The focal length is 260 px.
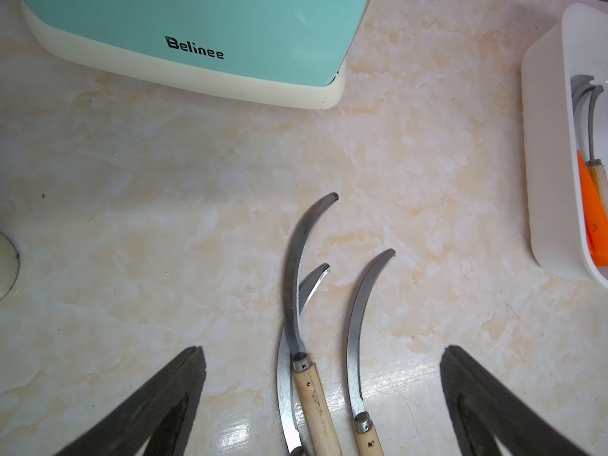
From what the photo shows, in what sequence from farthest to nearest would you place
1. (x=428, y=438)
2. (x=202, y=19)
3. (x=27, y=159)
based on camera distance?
(x=428, y=438) > (x=27, y=159) > (x=202, y=19)

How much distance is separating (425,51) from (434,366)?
37.7 centimetres

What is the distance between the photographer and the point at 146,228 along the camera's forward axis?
242mm

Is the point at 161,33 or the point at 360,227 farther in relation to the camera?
the point at 360,227

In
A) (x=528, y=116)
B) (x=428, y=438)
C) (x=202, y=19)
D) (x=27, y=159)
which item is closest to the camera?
(x=202, y=19)

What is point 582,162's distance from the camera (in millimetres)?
339

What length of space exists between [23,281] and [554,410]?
576 mm

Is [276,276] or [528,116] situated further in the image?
[528,116]

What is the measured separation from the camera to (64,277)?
0.226 metres

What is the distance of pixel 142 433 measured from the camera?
7.7cm

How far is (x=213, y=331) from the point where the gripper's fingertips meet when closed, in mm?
176

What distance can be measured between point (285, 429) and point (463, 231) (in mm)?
285

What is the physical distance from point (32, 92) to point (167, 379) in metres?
0.290

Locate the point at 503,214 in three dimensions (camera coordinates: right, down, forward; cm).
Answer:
(27.2, -1.8, 33.0)

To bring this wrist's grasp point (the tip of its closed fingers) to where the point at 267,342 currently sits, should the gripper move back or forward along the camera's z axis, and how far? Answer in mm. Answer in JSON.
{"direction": "forward", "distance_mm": 155}

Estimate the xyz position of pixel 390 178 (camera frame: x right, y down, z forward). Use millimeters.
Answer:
(104, -57, 299)

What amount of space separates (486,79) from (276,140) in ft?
1.074

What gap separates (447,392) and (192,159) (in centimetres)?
25.9

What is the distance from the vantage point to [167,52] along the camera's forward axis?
21.5 cm

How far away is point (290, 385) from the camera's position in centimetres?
24.8

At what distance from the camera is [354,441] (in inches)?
10.17

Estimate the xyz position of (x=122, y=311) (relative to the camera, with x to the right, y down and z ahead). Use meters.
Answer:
(-0.154, 0.066, 0.231)

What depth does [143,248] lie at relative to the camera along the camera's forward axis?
239 mm

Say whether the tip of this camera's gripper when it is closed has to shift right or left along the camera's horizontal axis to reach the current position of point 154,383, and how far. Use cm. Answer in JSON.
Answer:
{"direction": "left", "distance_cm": 5.2}

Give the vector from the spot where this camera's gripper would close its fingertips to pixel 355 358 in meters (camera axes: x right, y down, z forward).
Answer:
(0.047, 0.079, 0.169)

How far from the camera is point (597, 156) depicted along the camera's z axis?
38.1 cm

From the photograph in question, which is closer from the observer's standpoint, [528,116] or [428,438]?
[428,438]
